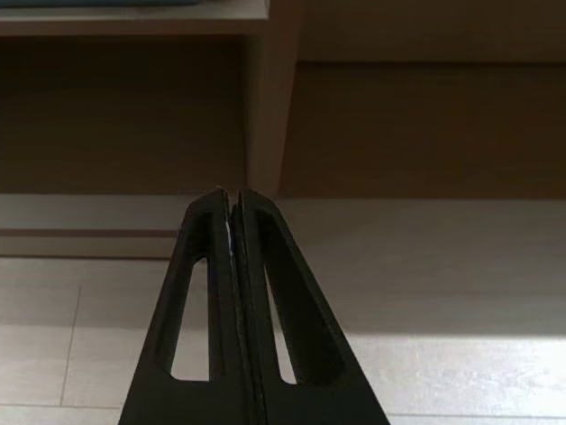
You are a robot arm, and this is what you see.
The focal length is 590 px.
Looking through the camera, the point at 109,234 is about 0.869 m away.
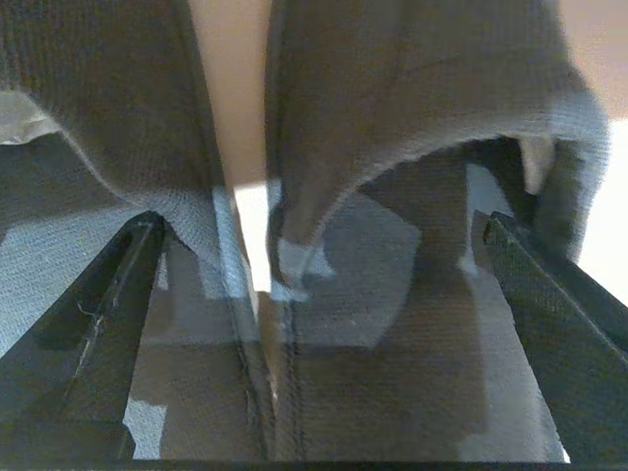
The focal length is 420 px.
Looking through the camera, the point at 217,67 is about 0.143 m away.
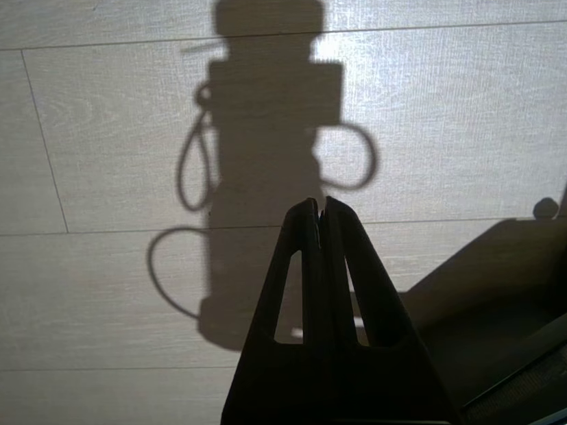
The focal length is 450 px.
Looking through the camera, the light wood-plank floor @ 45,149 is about 0.471 m away.
